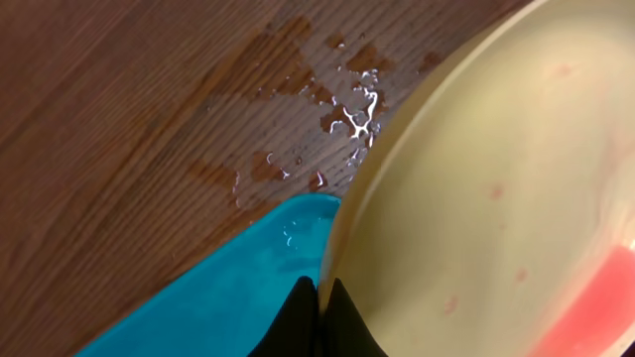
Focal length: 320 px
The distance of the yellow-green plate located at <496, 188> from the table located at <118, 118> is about 12.3 inches.
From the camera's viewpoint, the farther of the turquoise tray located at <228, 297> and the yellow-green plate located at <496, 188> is the turquoise tray.
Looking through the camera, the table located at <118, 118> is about 11.6 inches away.
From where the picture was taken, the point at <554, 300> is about 5.4 inches away.
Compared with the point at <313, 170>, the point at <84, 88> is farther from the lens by 1.7 inches.
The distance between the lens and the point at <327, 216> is 9.9 inches.
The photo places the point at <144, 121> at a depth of 11.4 inches.
